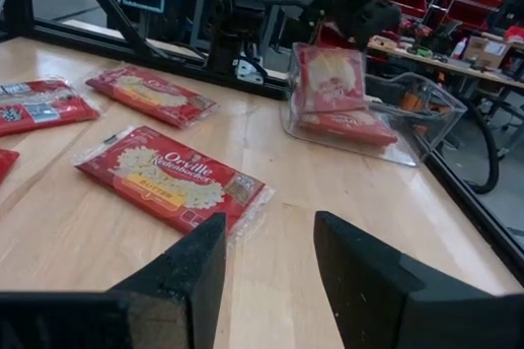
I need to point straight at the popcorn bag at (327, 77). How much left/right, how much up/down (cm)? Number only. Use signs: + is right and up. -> (11.8, 1.2)
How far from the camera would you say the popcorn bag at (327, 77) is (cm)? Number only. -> 46.8
